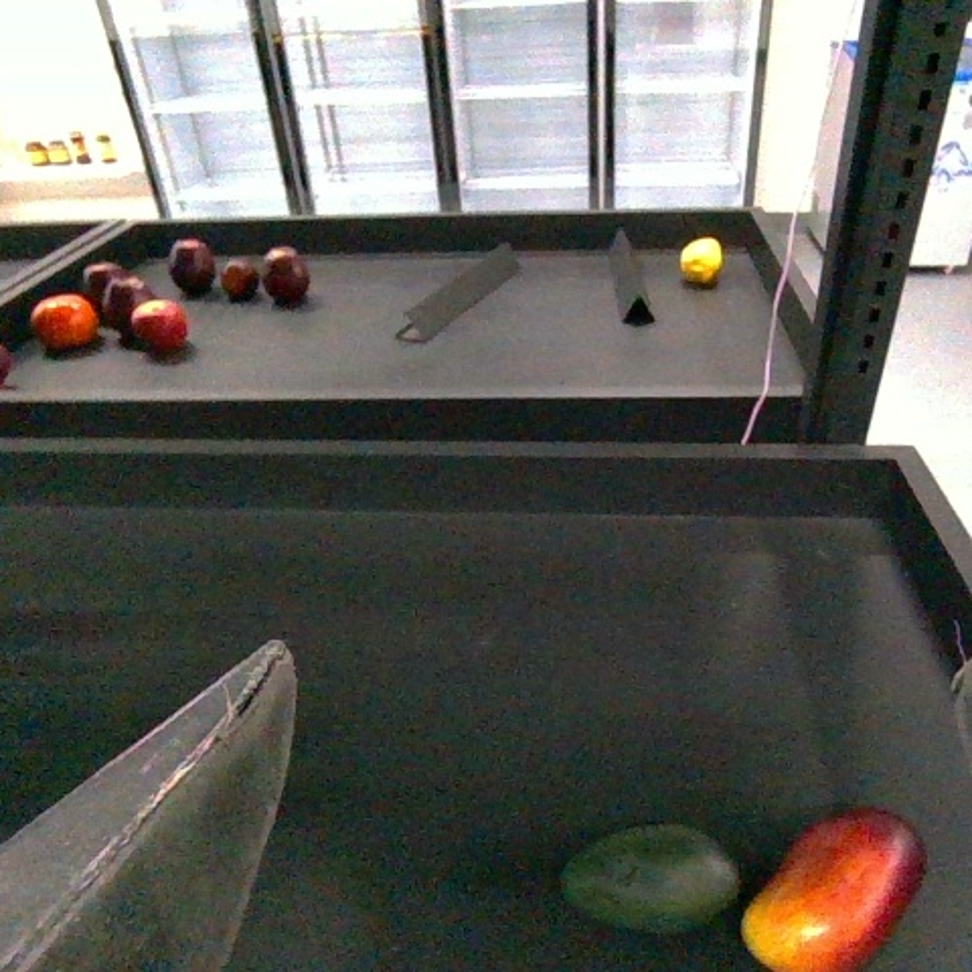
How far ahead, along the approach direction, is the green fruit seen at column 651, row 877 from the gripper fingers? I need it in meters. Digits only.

0.201

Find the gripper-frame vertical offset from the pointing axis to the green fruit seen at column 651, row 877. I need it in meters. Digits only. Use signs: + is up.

-0.333

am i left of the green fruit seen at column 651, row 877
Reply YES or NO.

YES

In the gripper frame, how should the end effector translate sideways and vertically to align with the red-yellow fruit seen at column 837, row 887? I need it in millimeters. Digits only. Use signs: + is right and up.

140, -327

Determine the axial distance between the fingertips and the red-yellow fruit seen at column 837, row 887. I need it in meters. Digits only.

0.190

